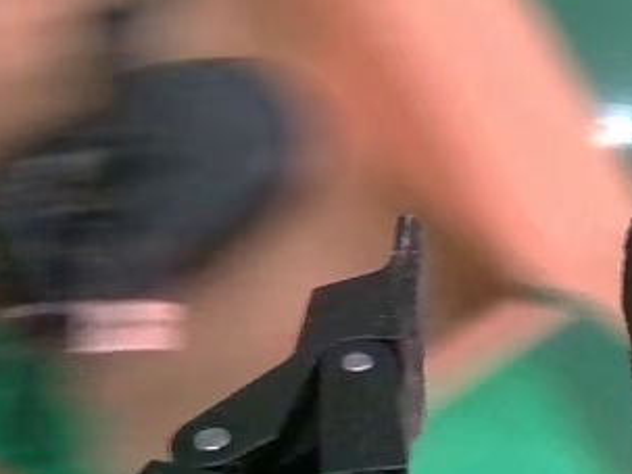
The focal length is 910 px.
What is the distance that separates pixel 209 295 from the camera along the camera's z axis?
0.316 meters

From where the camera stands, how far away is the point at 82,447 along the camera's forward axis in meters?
0.294

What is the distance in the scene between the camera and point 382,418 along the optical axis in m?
0.104

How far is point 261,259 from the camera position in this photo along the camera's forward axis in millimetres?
324

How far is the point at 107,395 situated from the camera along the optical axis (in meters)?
0.299

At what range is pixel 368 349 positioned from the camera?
0.117 m

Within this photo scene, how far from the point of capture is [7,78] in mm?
334

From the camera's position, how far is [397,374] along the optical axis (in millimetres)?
114
